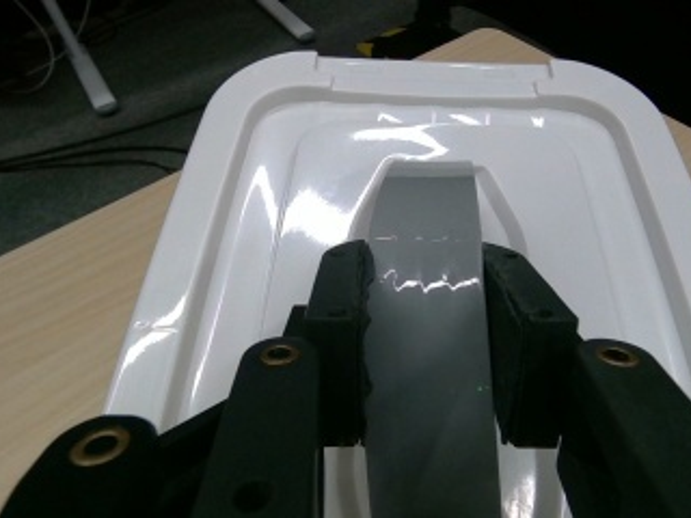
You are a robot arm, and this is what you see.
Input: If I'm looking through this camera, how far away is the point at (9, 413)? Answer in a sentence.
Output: The camera is separated from the point at (9, 413) by 32.2 centimetres.
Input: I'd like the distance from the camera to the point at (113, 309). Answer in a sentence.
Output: The point at (113, 309) lies at roughly 36.5 centimetres from the camera.
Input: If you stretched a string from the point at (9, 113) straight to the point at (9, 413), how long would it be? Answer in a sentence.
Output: In the real scene, the point at (9, 113) and the point at (9, 413) are separated by 167.1 centimetres, point to point.
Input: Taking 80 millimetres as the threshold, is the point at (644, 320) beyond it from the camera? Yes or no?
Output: Yes
